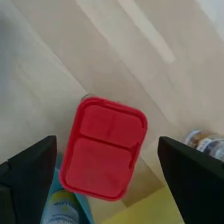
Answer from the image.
Prompt: Tell me the distance from the viewpoint to the red tin near <103, 149>. (Unit: centimetres) No need to be exact.
Response: 13

Prompt: Edge to edge, how wide is the red tin near <103, 149> in centimetres? No need to be exact.
Response: 5

